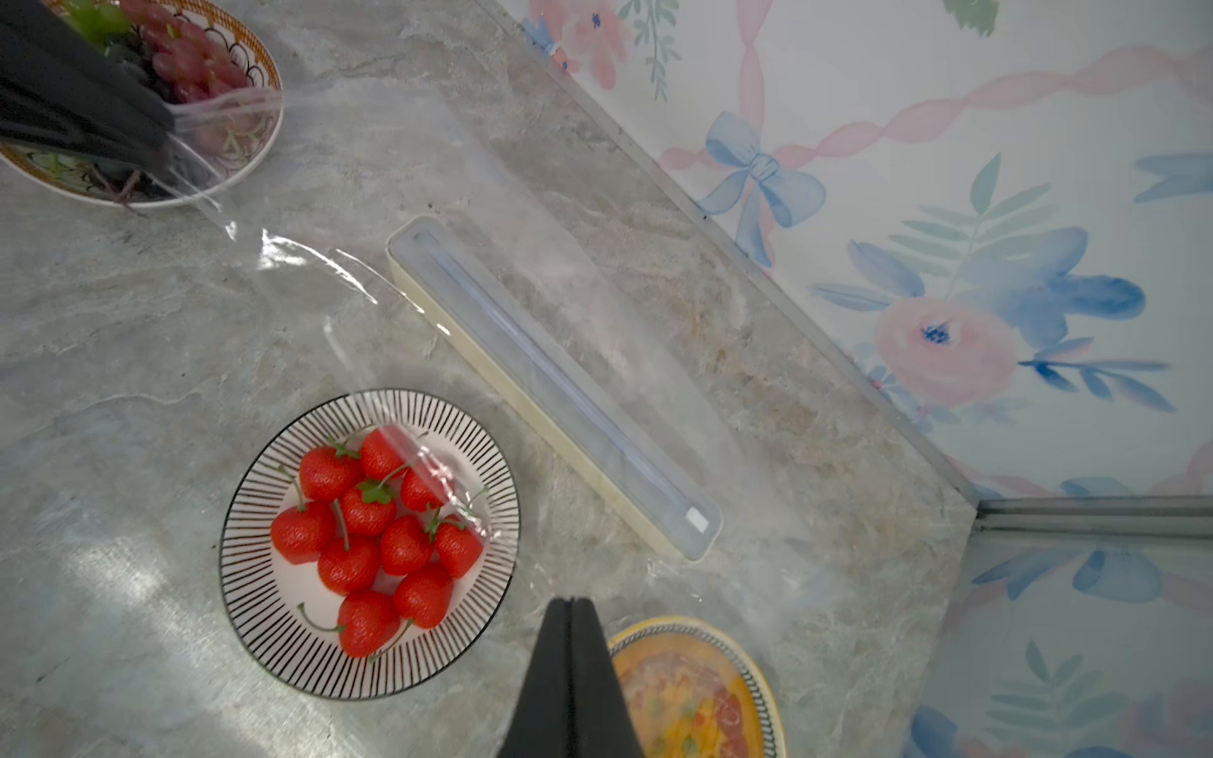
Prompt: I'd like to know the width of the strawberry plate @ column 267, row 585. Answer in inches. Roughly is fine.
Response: 8 in

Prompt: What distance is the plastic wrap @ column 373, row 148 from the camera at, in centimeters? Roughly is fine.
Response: 42 cm

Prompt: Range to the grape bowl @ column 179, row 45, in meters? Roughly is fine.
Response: 0.34 m

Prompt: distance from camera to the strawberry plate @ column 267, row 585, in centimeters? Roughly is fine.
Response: 30 cm

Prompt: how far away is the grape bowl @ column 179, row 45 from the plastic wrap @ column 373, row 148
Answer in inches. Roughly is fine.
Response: 6 in

